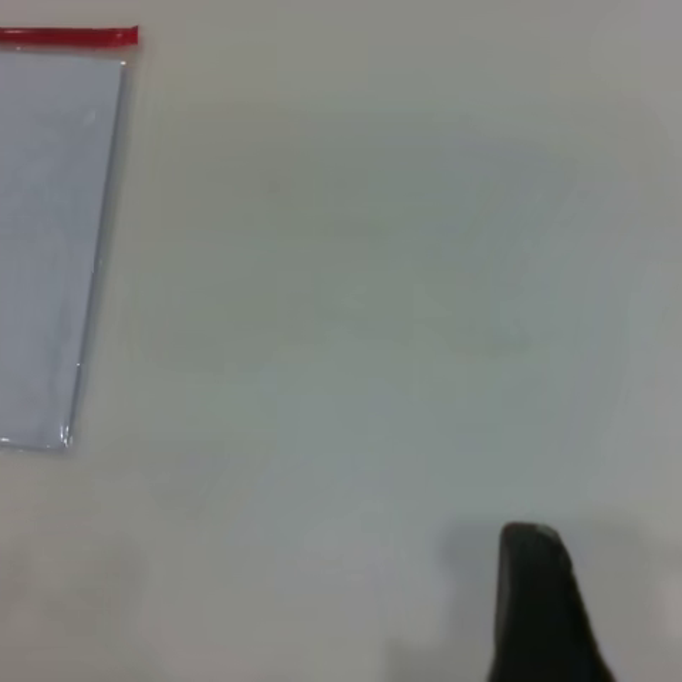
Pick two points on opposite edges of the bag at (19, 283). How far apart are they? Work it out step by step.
Physical span ≈ 23.8 cm
Edges: (16, 446), (24, 28)
Apparent span = √((24 - 16)² + (446 - 28)²) = 418 px
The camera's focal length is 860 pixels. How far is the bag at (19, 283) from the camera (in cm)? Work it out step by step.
Distance from the camera = focal length × physical span / apparent span = 860 × 23.8 / 418 = 49.0 cm
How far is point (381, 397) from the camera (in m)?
0.44
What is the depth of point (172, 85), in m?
0.49
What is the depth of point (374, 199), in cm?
46.8
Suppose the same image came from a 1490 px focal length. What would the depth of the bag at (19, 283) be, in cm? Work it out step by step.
Distance from the camera = focal length × physical span / apparent span = 1490 × 23.8 / 418 = 84.8 cm
